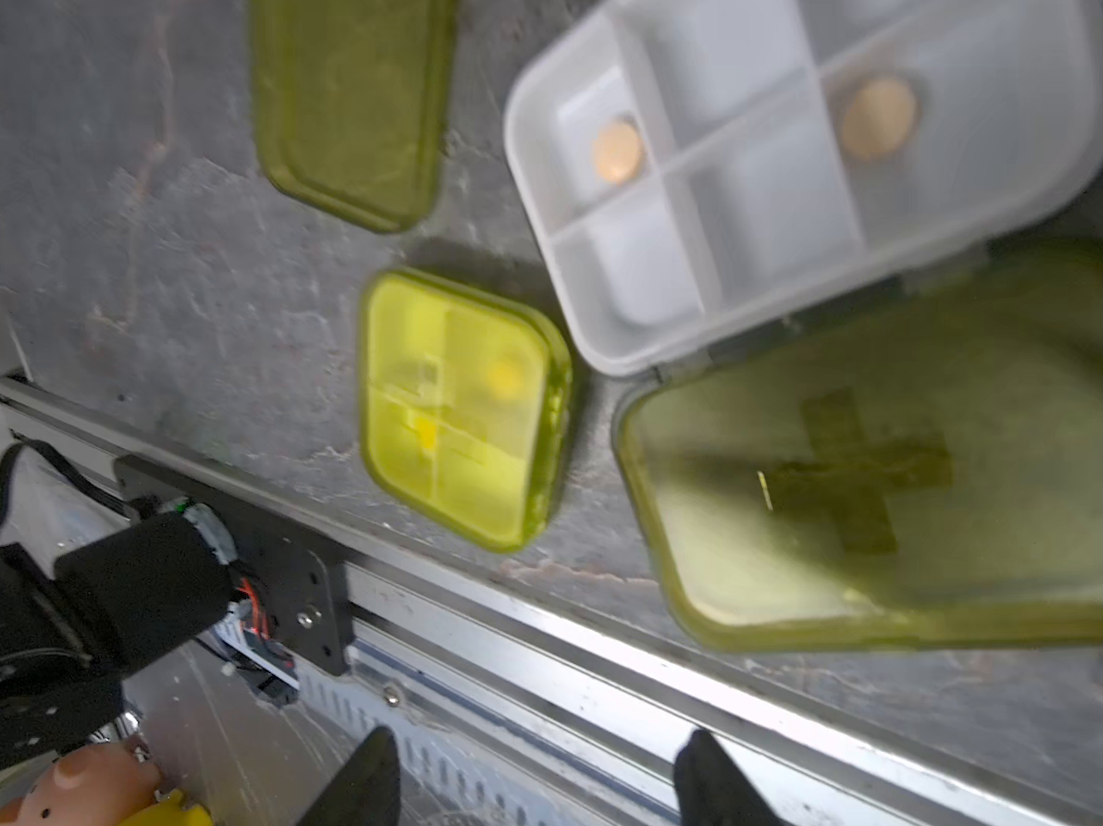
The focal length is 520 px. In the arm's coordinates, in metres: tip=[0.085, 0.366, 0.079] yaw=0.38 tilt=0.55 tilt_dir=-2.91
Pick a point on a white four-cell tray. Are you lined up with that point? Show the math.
White four-cell tray: at (751, 224)
Where the gripper would land: (666, 575)
Gap right in the picture ≈ 0.010 m
Gap up in the picture ≈ 0.084 m
Picture right, in the arm's axes = (cos(yaw), sin(yaw)) = (cos(0.38), sin(0.38)) = (0.929, 0.371)
Picture up, in the arm's axes = (-sin(yaw), cos(yaw)) = (-0.371, 0.929)
Move = gap right × picture right + gap up × picture up = 0.010 × (0.929, 0.371) + 0.084 × (-0.371, 0.929) = (-0.022, 0.082) m
Goal = tip + move = (0.085, 0.366) + (-0.022, 0.082) = (0.063, 0.448) m
Distance to move = √((-0.022)² + 0.082²) = 0.085 m
Lined up (within 0.02 m)? 0.085 ≥ 0.02, so no
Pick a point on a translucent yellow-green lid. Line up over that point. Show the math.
Translucent yellow-green lid: at (468, 369)
Where the gripper would land: (666, 575)
Gap right in the picture ≈ -0.057 m
Gap up in the picture ≈ 0.050 m
Picture right, in the arm's axes = (cos(yaw), sin(yaw)) = (cos(0.38), sin(0.38)) = (0.929, 0.371)
Picture up, in the arm's axes = (-sin(yaw), cos(yaw)) = (-0.371, 0.929)
Move = gap right × picture right + gap up × picture up = -0.057 × (0.929, 0.371) + 0.050 × (-0.371, 0.929) = (-0.072, 0.025) m
Goal = tip + move = (0.085, 0.366) + (-0.072, 0.025) = (0.013, 0.391) m
Distance to move = √((-0.072)² + 0.025²) = 0.076 m
Already lined up (within 0.02 m)? 0.076 ≥ 0.02, so no
